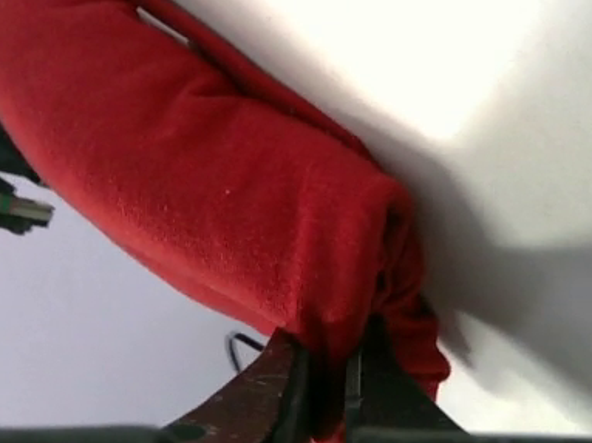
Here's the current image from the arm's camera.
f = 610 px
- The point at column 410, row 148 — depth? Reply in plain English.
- The z-distance from the camera to the point at column 410, row 148 is 4.2 inches.
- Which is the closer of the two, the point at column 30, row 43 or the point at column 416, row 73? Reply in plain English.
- Of the point at column 30, row 43 and the point at column 416, row 73, the shallower in depth is the point at column 416, row 73.
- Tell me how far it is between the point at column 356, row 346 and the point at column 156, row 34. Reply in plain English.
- The vector from the point at column 356, row 346 to the point at column 156, row 34 has a length of 3.5 inches.
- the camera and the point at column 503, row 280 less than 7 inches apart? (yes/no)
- Yes
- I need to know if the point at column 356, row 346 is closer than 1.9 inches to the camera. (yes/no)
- No
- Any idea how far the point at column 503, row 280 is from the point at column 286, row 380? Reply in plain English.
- The distance from the point at column 503, row 280 to the point at column 286, row 380 is 1.7 inches.
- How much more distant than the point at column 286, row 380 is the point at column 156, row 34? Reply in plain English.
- The additional distance from the camera to the point at column 156, row 34, beyond the point at column 286, row 380, is 2.1 inches.
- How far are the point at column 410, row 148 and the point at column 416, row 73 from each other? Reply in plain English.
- The Euclidean distance from the point at column 410, row 148 to the point at column 416, row 73 measures 0.8 inches.
